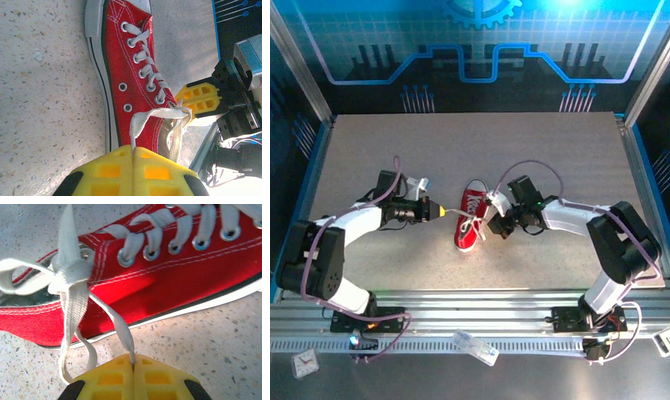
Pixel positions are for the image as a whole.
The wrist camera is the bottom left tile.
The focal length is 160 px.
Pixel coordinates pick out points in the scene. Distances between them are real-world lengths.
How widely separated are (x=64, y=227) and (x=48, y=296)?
0.043m

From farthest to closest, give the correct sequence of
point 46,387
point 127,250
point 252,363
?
1. point 46,387
2. point 252,363
3. point 127,250

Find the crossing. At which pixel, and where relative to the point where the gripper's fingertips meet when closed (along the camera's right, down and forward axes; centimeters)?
(67,271), offset (-2.8, -4.8, -2.6)

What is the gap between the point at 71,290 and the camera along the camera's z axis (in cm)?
7.0

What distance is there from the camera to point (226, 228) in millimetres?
86

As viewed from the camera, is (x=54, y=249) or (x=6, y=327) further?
(x=54, y=249)

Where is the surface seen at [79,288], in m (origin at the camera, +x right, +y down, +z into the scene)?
(-0.024, -0.007, 0.073)

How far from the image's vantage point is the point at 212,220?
0.085 metres

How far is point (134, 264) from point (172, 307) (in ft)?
0.114

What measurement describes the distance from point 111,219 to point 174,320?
0.122 metres

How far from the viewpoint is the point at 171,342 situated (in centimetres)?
12.1

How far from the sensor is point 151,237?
0.259 feet

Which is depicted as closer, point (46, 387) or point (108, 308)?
point (108, 308)

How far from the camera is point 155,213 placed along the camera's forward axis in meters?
0.089

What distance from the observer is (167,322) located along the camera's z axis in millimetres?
125

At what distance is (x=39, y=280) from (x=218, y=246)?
10.4cm

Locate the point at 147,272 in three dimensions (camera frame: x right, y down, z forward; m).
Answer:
(0.009, -0.018, 0.090)

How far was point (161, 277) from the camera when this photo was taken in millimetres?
97
